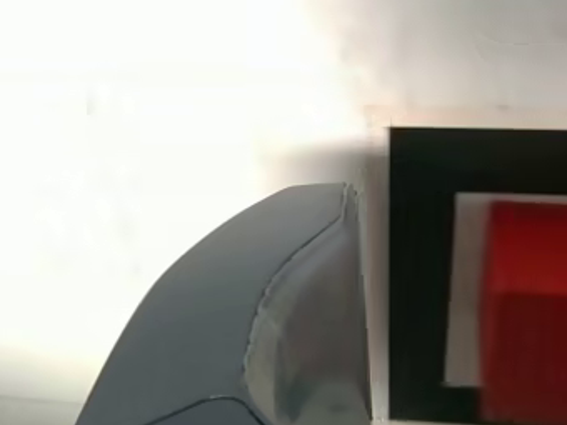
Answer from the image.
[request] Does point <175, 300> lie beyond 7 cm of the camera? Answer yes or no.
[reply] Yes.
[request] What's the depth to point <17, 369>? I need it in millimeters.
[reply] Roughly 239 mm.
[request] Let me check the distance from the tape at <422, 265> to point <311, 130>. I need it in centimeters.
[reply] Roughly 5.0 cm.
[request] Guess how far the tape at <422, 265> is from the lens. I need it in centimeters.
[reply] Roughly 18.3 cm.
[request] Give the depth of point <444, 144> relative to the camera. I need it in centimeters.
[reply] Roughly 16.3 cm.
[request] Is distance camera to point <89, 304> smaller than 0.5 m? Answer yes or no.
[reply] Yes.
